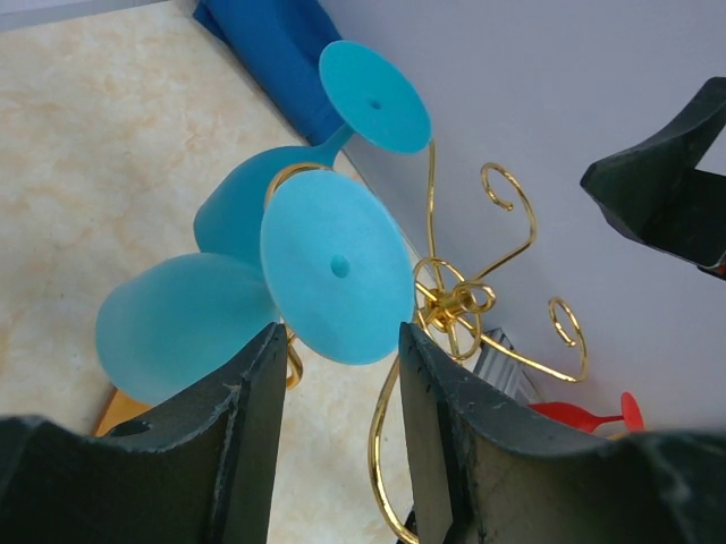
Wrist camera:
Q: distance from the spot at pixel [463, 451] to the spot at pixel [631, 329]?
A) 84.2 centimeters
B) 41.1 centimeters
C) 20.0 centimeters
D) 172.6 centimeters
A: A
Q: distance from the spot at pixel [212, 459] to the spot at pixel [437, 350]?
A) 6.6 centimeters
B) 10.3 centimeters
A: A
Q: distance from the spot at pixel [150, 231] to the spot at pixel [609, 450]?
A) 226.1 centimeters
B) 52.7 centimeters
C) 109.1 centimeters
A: B
